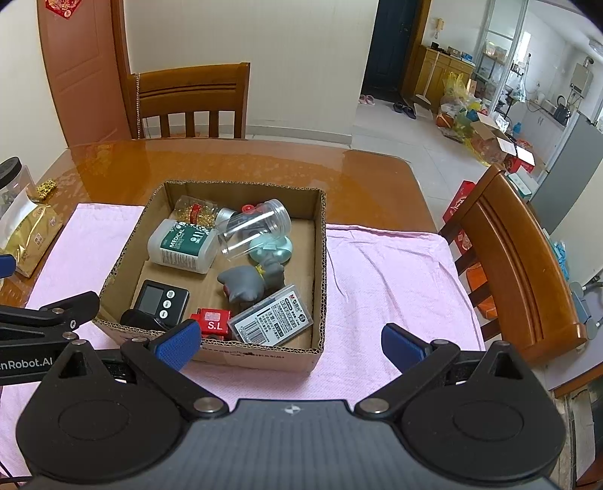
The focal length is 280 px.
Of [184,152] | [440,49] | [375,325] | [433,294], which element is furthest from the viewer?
[440,49]

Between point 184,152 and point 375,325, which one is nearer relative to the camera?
point 375,325

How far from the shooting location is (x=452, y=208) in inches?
60.48

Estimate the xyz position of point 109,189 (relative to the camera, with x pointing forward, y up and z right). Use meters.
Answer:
(0.478, 0.144, -0.378)

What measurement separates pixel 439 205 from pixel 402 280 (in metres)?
1.70

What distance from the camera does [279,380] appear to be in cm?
30.3

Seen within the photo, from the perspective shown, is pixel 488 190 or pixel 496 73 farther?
pixel 496 73

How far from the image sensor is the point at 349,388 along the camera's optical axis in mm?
302

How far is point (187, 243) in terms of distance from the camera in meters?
0.34

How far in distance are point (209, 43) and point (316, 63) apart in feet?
2.50

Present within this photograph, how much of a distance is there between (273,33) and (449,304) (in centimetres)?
191.4

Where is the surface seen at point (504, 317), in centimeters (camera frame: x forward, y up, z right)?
(38.1, -10.4, 37.4)

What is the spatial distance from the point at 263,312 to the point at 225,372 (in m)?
0.09

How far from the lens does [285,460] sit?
4.0cm

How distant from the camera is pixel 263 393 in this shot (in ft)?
0.96

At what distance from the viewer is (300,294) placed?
35.7cm

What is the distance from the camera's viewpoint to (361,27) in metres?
1.34

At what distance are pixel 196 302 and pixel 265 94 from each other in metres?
1.94

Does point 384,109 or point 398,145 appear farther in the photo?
point 384,109

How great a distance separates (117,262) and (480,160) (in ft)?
10.68

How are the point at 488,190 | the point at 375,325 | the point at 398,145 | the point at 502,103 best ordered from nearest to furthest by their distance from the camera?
1. the point at 375,325
2. the point at 488,190
3. the point at 398,145
4. the point at 502,103

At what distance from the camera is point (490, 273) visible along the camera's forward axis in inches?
17.51

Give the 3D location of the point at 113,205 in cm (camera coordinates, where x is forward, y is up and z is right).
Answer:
(44.8, 10.2, -33.9)
